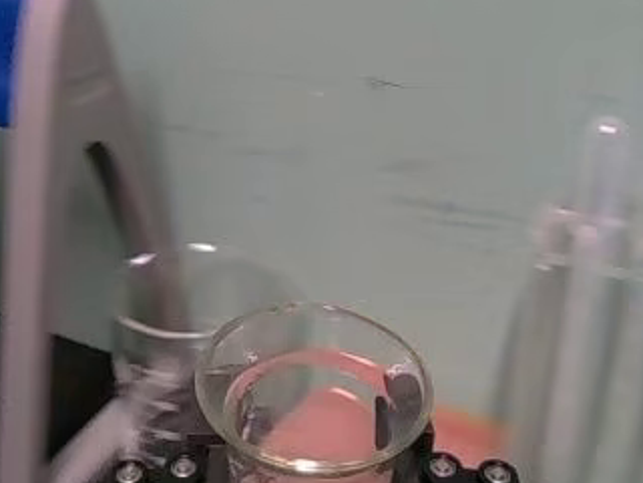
Q: Between the point at (561, 274) and the point at (193, 254), which is at greater depth?
A: The point at (193, 254).
Q: Please compute the straight-line distance between the point at (101, 459) and the point at (193, 254). I need it in centimetres. Don't use digits.
A: Twelve centimetres.
Q: What is the depth value of the point at (101, 459), in centimetres? Don't use digits.
A: Forty-four centimetres.
Q: Estimate depth: the point at (607, 425). I need it in centimetres. Don't use digits.
A: Forty-one centimetres.
Q: What distance separates the point at (282, 151) from the camera, in centimetres? Don't use digits.
A: Forty-three centimetres.
